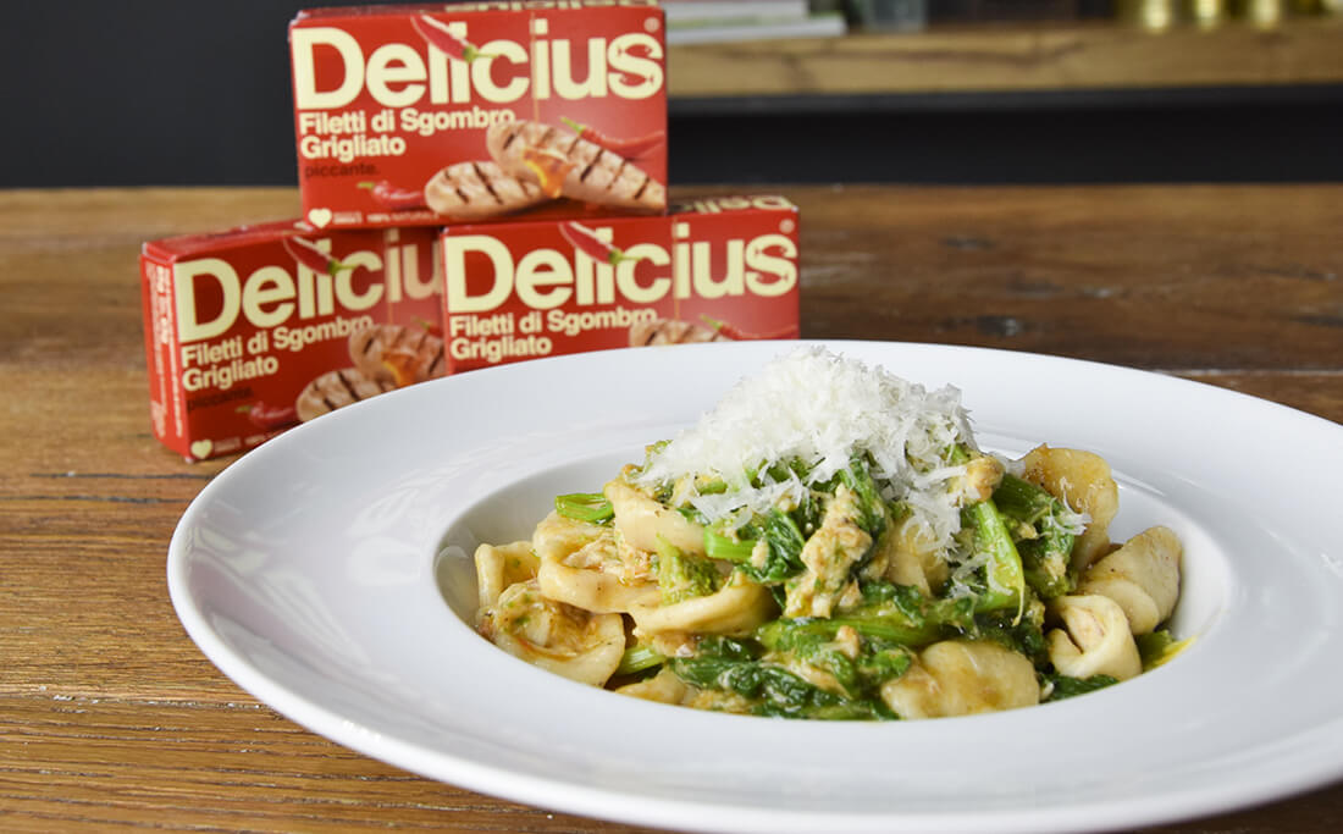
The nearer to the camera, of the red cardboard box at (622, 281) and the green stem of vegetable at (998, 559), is the green stem of vegetable.
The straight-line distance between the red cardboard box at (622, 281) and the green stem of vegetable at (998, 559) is 8 inches.
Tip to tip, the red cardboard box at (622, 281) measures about 4 inches.
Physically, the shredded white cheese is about 3 inches in length.
